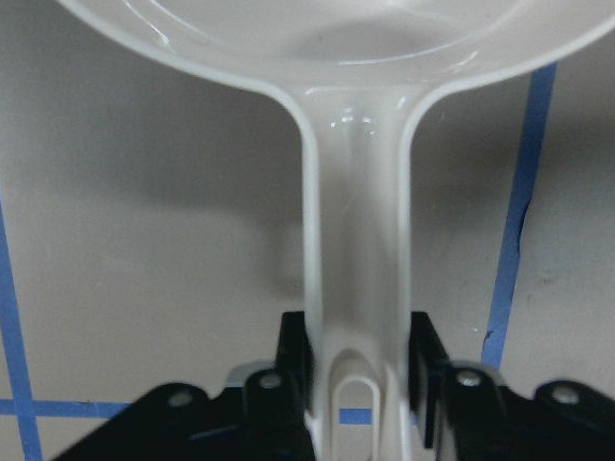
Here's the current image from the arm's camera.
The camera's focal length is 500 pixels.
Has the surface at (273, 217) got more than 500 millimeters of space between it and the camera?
No
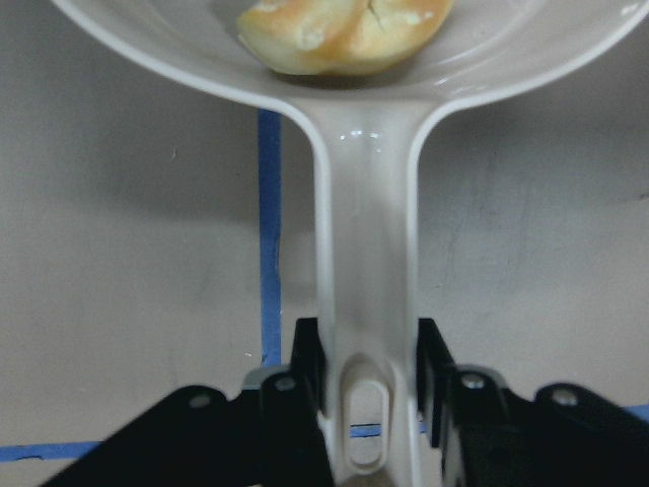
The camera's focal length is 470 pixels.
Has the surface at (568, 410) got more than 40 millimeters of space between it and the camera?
Yes
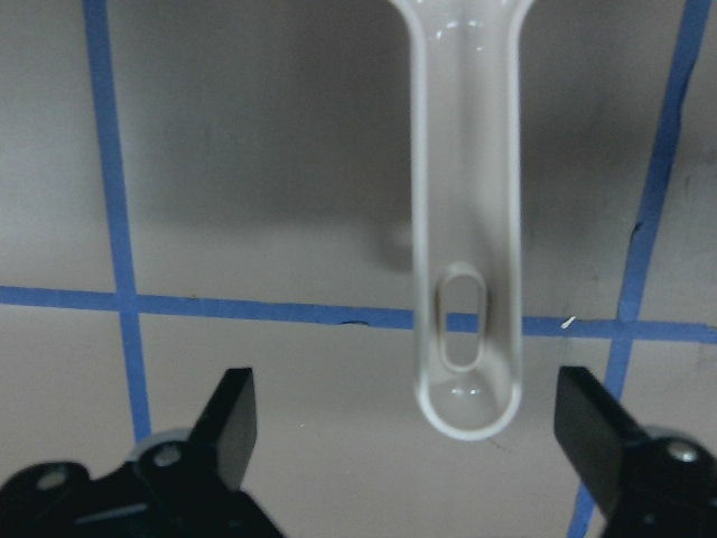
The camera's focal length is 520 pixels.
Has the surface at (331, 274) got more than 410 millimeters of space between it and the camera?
No
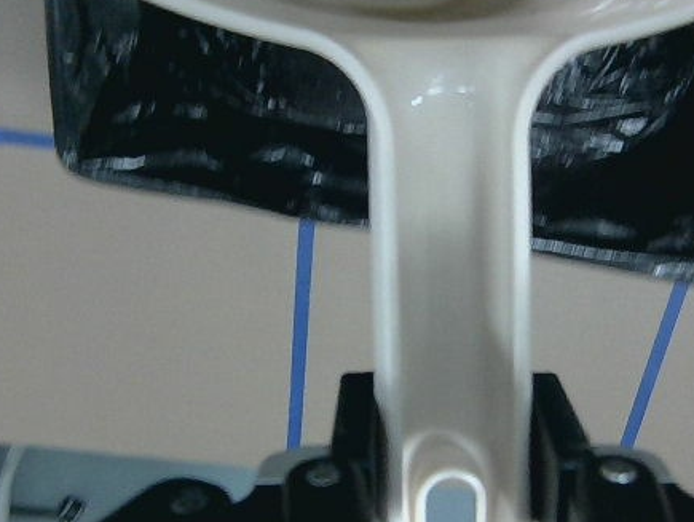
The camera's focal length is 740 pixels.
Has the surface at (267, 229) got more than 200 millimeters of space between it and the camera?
Yes
